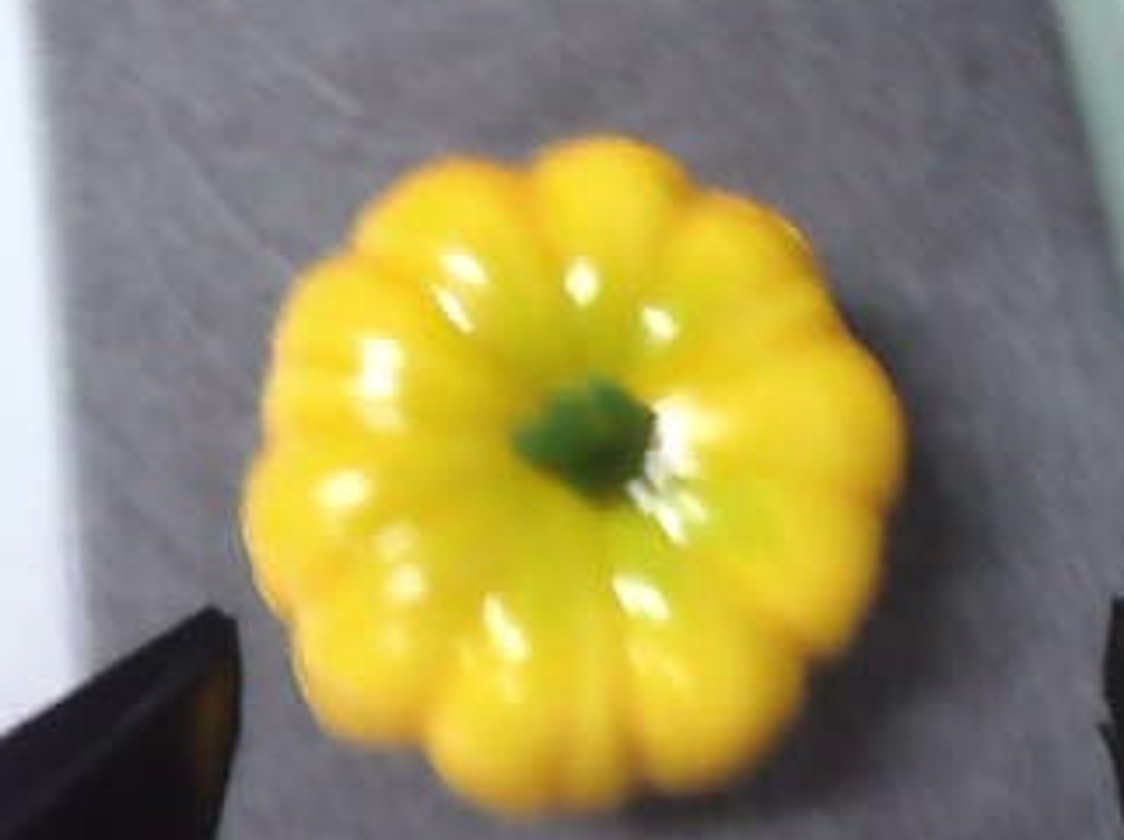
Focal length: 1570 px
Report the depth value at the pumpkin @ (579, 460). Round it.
17 cm
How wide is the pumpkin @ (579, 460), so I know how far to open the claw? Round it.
7 cm
